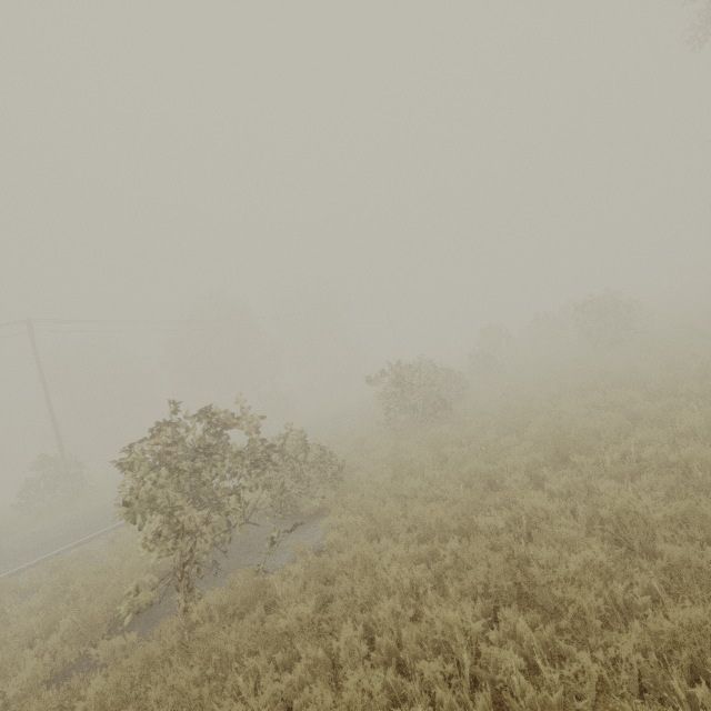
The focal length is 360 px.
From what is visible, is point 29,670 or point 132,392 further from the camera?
point 132,392

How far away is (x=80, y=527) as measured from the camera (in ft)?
46.8

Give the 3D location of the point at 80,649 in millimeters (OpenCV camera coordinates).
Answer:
(-4903, 5240, 6340)

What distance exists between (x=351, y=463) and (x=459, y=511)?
20.4ft

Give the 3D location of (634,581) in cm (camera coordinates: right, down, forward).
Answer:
(324, 262, 412)

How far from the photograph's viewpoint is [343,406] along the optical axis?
33344mm

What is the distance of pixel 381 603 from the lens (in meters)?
4.59

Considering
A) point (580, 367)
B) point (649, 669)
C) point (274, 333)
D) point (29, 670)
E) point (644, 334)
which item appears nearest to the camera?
point (649, 669)

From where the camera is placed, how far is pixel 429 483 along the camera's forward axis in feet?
29.1

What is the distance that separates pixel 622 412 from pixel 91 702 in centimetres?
1142

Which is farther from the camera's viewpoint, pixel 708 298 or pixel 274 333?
pixel 274 333

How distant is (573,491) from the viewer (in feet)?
21.2

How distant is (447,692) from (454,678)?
0.38 meters

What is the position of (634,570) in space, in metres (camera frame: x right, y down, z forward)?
(3.50, 2.70, 4.46)

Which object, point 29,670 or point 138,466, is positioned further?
point 138,466

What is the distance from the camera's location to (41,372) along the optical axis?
76.5 feet

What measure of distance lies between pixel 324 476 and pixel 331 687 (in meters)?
7.20

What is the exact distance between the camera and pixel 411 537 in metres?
6.48

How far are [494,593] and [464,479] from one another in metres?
3.68

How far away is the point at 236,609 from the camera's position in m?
5.70

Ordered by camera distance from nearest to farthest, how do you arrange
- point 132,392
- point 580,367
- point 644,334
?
1. point 580,367
2. point 644,334
3. point 132,392
